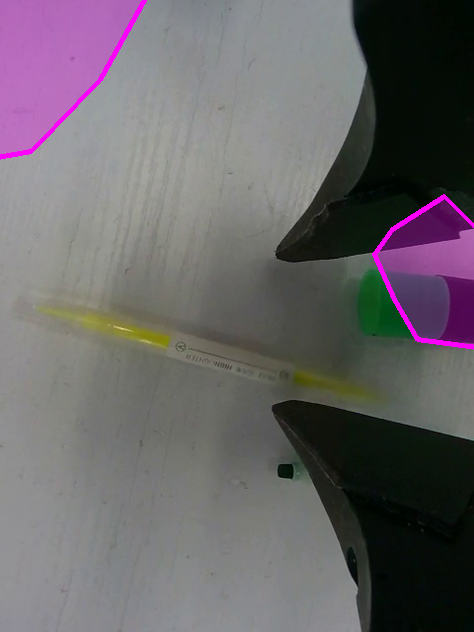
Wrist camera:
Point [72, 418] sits 0.137 m from the camera.
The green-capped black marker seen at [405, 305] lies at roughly 0.149 m from the camera.
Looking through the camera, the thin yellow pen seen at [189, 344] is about 0.146 m away.
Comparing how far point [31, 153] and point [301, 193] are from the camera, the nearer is point [31, 153].
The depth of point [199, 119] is 0.146 m.
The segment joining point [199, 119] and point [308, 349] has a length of 0.098 m.
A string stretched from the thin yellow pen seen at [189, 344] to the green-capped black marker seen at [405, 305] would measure 0.084 m.
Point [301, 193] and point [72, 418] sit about 0.121 m from each other.
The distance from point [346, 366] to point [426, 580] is 0.109 m.
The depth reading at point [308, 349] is 0.156 m.
